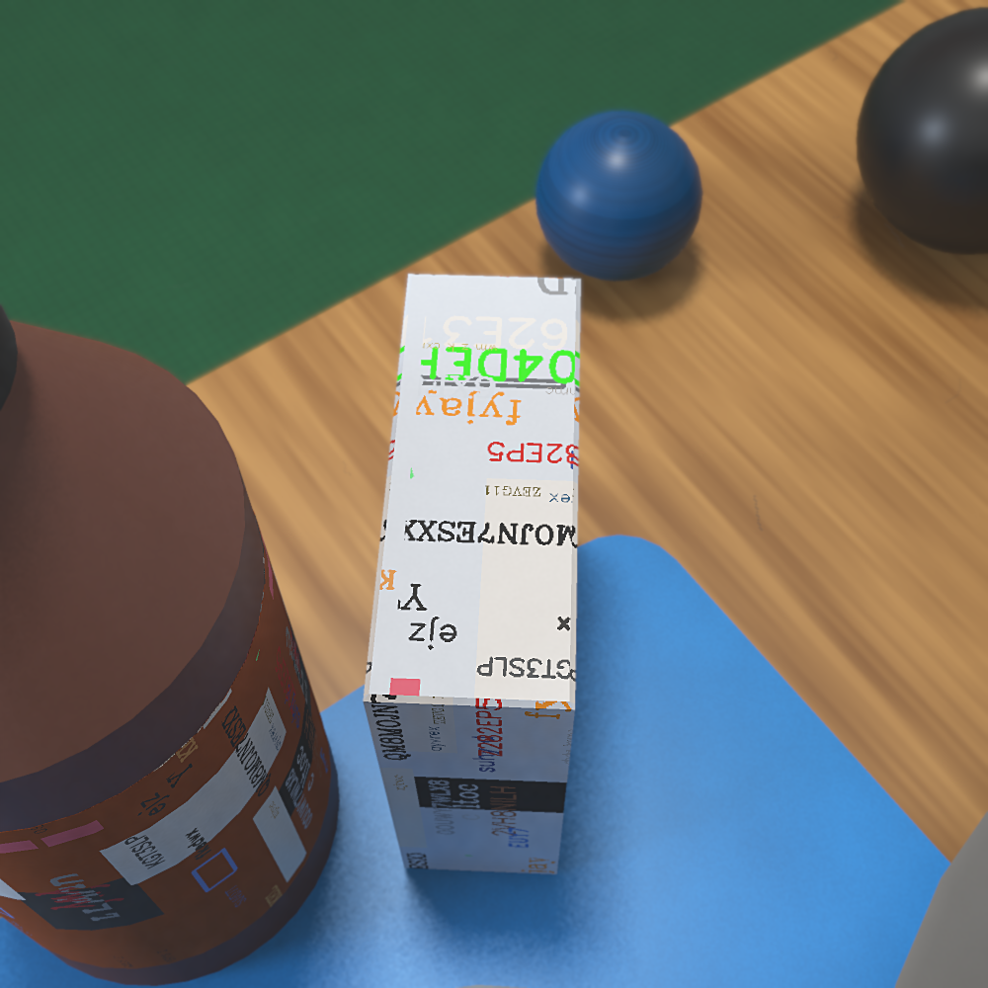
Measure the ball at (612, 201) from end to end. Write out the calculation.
Physical span ≈ 3.9 cm
Opposite edges: (559, 255), (679, 135)
Span in pixels = √((679 − 559)² + (255 − 135)²) = 170 px
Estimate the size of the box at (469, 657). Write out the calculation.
Physical span ≈ 10.9 cm
Opposite edges: (464, 869), (480, 276)
Span in pixels = √((480 − 464)² + (869 − 276)²) = 593 px
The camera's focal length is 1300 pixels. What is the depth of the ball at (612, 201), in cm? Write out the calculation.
Depth = focal length × physical span / span in pixels = 1300 × 3.9 / 170 = 29.8 cm
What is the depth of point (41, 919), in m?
0.194
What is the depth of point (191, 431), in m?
0.163
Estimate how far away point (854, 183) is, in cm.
34.0
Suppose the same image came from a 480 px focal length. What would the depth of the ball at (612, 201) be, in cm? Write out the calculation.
Depth = focal length × physical span / span in pixels = 480 × 3.9 / 170 = 11.0 cm
